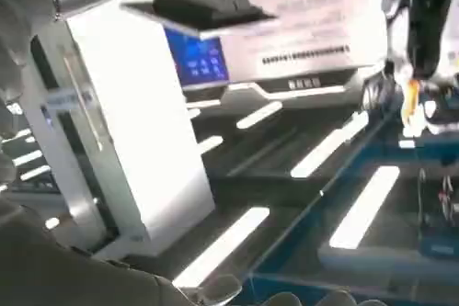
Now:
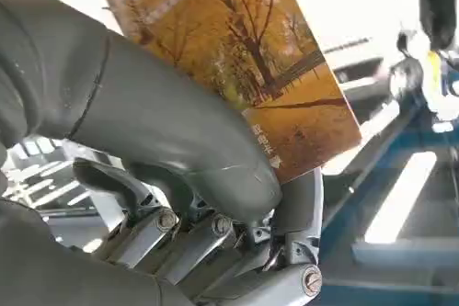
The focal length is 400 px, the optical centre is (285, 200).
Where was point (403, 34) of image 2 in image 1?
[390, 61]
